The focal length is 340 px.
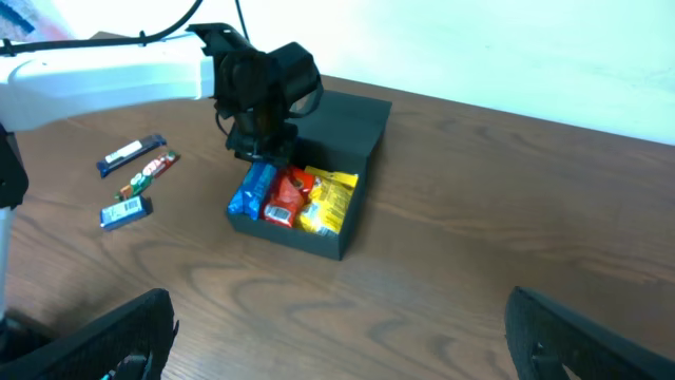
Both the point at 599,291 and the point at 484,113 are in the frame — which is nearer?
the point at 599,291

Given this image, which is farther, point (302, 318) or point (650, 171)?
point (650, 171)

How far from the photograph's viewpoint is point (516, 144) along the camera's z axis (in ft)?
2.405

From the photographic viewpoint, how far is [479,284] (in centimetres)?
56.1

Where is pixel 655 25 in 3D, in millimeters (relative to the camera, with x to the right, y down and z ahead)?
(557, -281, 590)

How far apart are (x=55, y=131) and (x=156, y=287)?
1.665 feet

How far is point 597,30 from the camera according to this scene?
2.035 feet

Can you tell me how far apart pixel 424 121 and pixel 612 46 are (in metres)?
0.364

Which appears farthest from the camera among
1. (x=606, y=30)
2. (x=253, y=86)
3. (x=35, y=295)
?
(x=606, y=30)

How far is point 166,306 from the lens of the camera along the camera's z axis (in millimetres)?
95

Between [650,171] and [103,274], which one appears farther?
[650,171]

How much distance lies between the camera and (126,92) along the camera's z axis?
31.4cm

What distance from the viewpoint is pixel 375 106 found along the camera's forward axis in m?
0.803

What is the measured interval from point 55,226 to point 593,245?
985 millimetres

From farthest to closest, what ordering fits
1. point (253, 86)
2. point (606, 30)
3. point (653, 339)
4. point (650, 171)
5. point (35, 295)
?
point (650, 171), point (606, 30), point (35, 295), point (653, 339), point (253, 86)

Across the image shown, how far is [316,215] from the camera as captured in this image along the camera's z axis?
23.13 inches

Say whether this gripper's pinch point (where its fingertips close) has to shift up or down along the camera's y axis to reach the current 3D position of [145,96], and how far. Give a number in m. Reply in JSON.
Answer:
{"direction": "up", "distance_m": 0.123}

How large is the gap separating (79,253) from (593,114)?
1067 millimetres

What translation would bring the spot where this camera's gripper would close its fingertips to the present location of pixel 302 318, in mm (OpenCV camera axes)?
(-50, 169, 443)

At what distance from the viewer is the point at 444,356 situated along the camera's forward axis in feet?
1.642

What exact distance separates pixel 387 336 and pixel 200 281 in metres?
0.318

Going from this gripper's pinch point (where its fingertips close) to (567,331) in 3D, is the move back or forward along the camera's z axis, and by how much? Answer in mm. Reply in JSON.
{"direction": "back", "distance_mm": 26}

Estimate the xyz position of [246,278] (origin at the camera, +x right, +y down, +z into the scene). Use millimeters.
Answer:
(-148, 152, 577)

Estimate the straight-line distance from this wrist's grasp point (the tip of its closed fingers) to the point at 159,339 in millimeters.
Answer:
47

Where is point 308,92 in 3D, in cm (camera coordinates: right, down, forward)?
(-3.5, -13.1, 46.7)

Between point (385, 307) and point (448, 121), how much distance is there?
449mm

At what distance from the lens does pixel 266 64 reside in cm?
38.9
